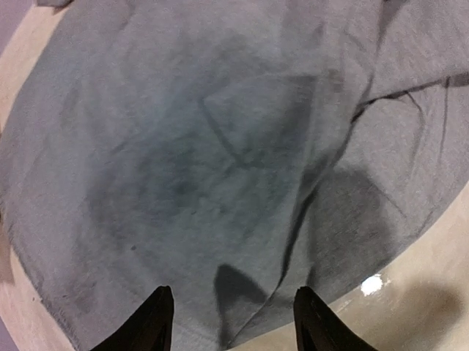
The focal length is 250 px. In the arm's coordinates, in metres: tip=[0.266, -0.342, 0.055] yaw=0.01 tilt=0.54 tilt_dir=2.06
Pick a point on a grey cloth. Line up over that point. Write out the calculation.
Grey cloth: at (235, 153)
Going straight down, the gripper lands at: (255, 264)
Gap right in the picture ≈ -0.012 m
Gap up in the picture ≈ 0.066 m
Picture right, in the arm's axes = (cos(yaw), sin(yaw)) = (cos(0.01), sin(0.01)) = (1.000, 0.010)
Picture up, in the arm's axes = (-sin(yaw), cos(yaw)) = (-0.010, 1.000)
Move = gap right · picture right + gap up · picture up = -0.012 · (1.000, 0.010) + 0.066 · (-0.010, 1.000) = (-0.013, 0.066) m
Goal = tip + move = (0.266, -0.342) + (-0.013, 0.066) = (0.253, -0.276) m
Distance to move = √((-0.013)² + 0.066²) = 0.067 m
Lined up to begin with (within 0.02 m)? 0.067 ≥ 0.02, so no
